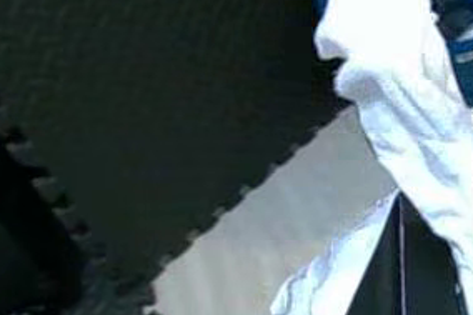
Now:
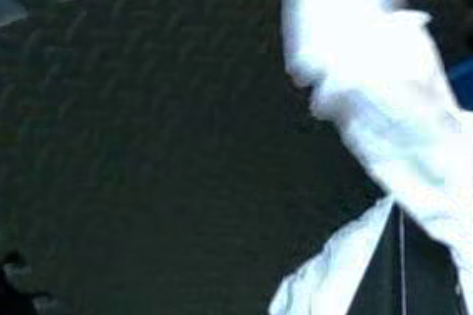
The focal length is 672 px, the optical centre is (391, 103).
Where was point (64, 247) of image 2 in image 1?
[56, 122]
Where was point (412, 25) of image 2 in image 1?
moved
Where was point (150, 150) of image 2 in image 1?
[116, 29]
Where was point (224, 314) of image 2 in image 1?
[191, 195]
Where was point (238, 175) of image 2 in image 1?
[188, 55]
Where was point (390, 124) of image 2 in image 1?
moved
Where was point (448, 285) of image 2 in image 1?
on the gripper
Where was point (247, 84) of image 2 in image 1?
out of view
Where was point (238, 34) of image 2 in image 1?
out of view
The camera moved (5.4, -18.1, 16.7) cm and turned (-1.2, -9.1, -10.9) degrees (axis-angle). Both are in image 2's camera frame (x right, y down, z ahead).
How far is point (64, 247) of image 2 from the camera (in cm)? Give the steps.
In image 1: (56, 122)
Lens distortion: small
Without the rotation = (56, 122) rotated by (1.2, 9.1, 10.9) degrees = (183, 57)
Shift in y = 57 - 247 = -190 px
Pixels from centre = 57 - 103 = -46 px
Depth = (focal length * move down - pixels from centre * move ahead) / shift = (672 * (-18.1) - (-46) * 16.7) / (-190) = (-12163.2 - (-768.2)) / (-190) = -11395 / (-190) = 60.0 cm
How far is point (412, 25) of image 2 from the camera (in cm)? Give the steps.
In image 1: it moved, so can't triangulate
Depth ~ 7.8 cm
